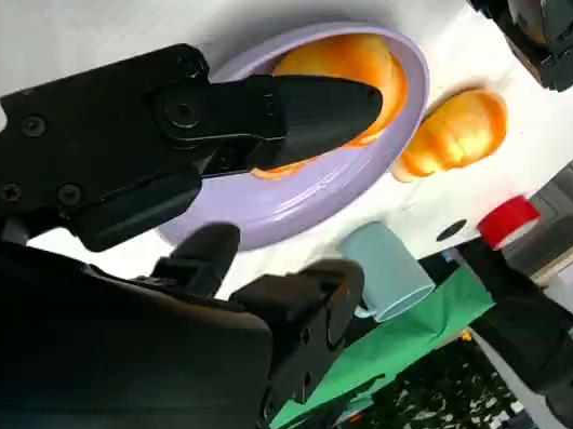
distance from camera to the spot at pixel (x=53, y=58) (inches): 7
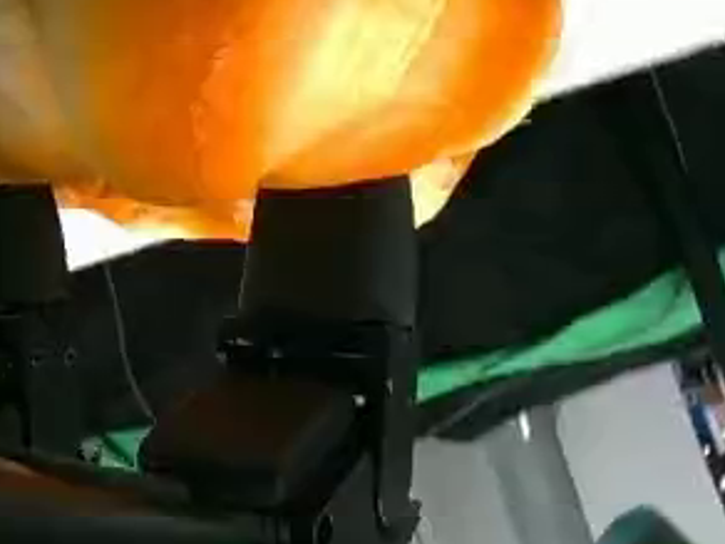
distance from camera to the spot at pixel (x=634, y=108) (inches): 31
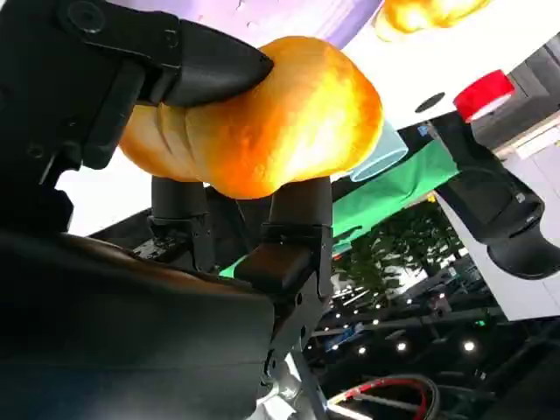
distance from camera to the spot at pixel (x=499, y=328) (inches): 145
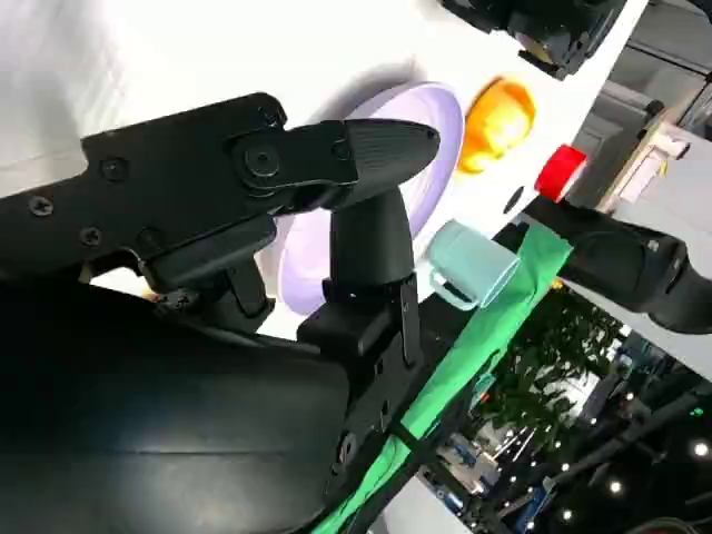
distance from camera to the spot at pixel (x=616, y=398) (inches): 154
